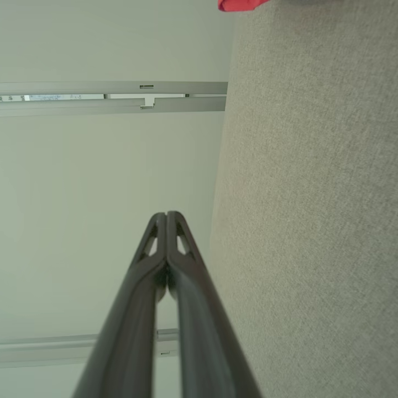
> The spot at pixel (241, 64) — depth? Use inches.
13.9in
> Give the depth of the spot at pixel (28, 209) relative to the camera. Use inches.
31.6in
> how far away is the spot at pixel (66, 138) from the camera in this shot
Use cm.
71.5cm
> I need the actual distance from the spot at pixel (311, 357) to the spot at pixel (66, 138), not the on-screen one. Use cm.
72.8cm
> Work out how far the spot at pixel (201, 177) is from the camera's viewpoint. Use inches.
33.5in
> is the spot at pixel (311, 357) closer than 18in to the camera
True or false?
True
